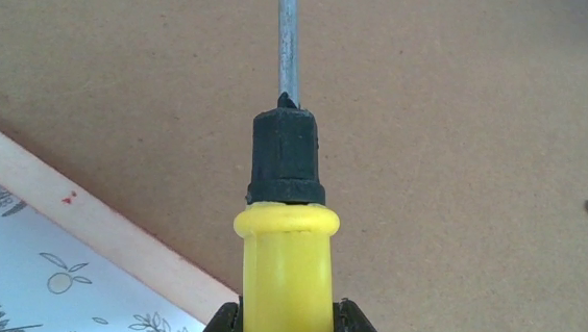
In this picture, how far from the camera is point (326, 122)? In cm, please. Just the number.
20.9
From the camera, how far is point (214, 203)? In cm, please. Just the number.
18.5
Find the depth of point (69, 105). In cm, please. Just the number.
17.8
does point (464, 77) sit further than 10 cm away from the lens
Yes
